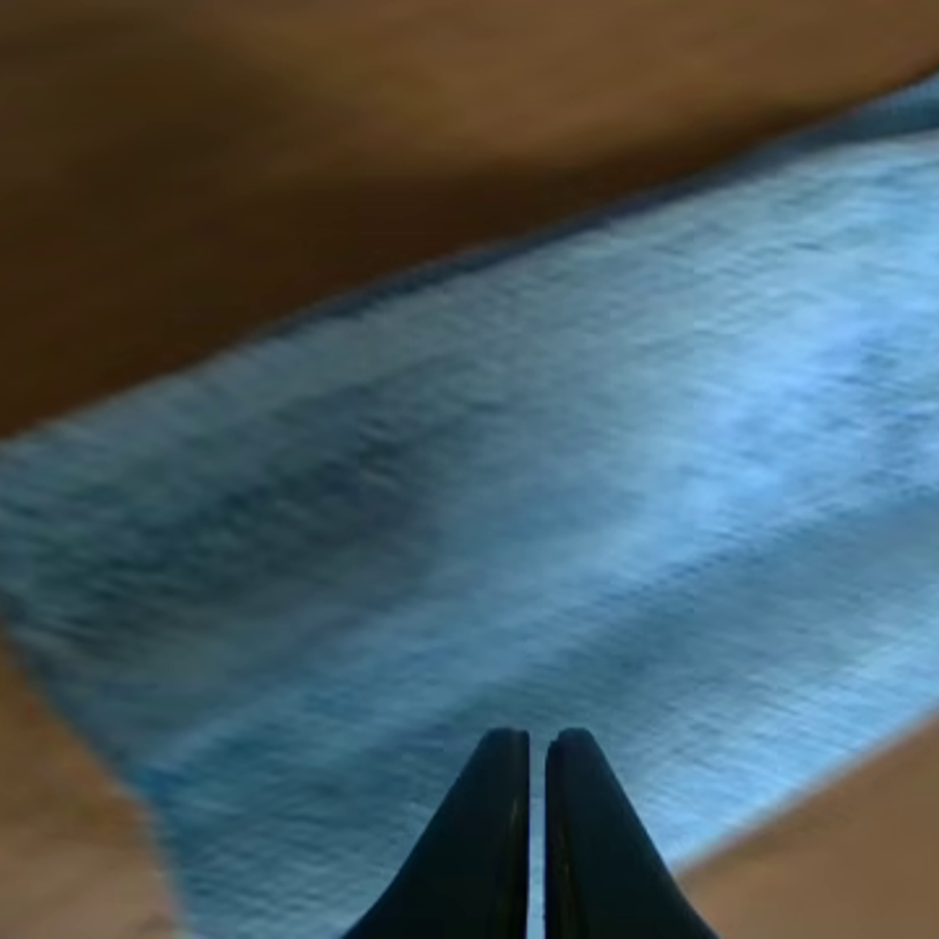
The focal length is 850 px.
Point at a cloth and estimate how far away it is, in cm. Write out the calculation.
Position in the image: (679, 481)
Endpoints: (628, 205), (841, 771)
Apparent size = sqrt((841 - 628)^2 + (771 - 205)^2) = 605 px
Physical size ≈ 10.6 cm
Distance = focal length * physical size / apparent size = 850 * 10.6 / 605 = 14.9 cm
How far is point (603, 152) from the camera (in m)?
0.169
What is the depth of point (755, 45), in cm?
18.2
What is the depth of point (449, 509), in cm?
12.4
